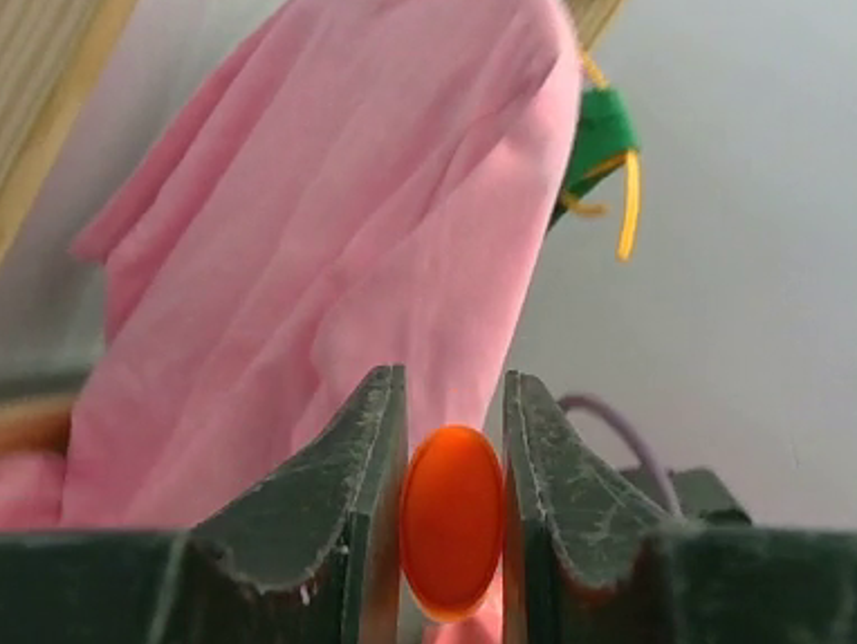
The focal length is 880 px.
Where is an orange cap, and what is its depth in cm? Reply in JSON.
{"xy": [449, 508], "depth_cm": 12.2}
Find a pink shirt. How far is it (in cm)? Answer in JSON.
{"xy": [335, 216], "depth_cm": 48.2}
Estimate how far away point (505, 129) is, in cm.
37.7
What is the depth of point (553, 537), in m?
0.078
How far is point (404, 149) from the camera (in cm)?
45.3
